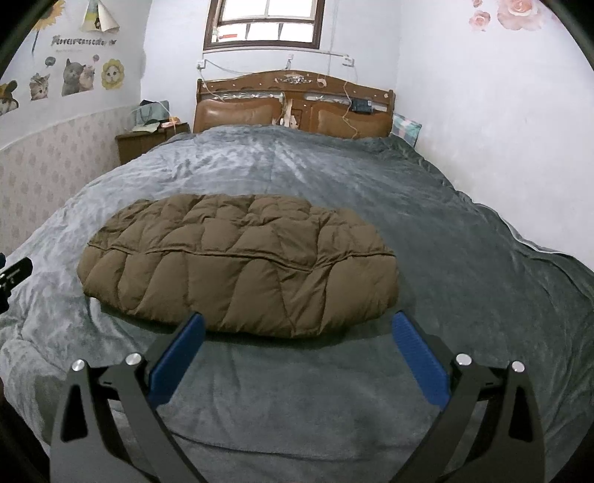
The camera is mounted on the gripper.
Query: Find the wooden headboard and give the pixel.
Result: column 293, row 108
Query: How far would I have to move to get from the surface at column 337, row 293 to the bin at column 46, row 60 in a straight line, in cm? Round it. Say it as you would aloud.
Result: no bin in view
Query: Please report the distance between the lens and the surface at column 190, row 65. Report lengths in cm. Round it. Say it as you would aloud.
Result: one hundred forty-five centimetres
